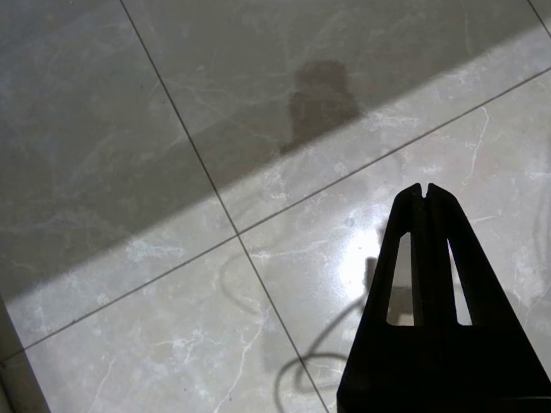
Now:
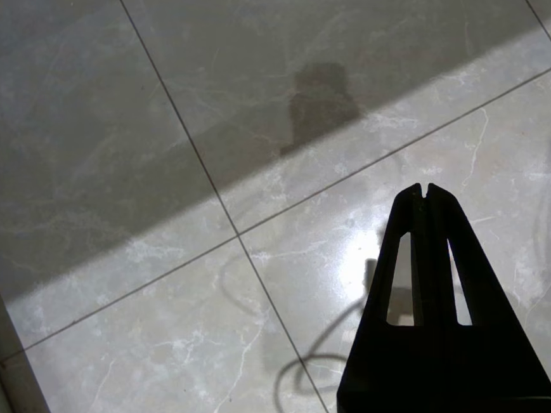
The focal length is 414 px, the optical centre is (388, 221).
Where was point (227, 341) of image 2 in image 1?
[227, 340]
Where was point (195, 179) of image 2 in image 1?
[195, 178]
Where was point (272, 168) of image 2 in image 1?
[272, 167]
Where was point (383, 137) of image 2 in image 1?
[383, 136]
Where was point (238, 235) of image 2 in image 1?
[237, 234]
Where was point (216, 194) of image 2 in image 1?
[216, 193]
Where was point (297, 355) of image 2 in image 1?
[297, 354]
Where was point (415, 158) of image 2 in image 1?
[415, 157]
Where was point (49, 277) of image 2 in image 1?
[48, 276]
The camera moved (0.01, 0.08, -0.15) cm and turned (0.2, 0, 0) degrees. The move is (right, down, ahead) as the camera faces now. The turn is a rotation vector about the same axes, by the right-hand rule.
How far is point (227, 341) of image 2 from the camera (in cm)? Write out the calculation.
Match in image 1: (227, 340)
Lens distortion: small
Corrected for the turn = (227, 340) rotated by (-0.2, 0, 0) degrees = (227, 342)
Disparity in y = 342 - 341 = 1 px, too small to triangulate
Estimated depth ≈ 64.8 cm
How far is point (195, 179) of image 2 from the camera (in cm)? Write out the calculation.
Match in image 1: (195, 178)
Lens distortion: small
Corrected for the turn = (195, 178) rotated by (-0.2, 0, 0) degrees = (195, 179)
Disparity in x = 195 - 195 = 0 px, too small to triangulate
Estimated depth ≈ 67.5 cm
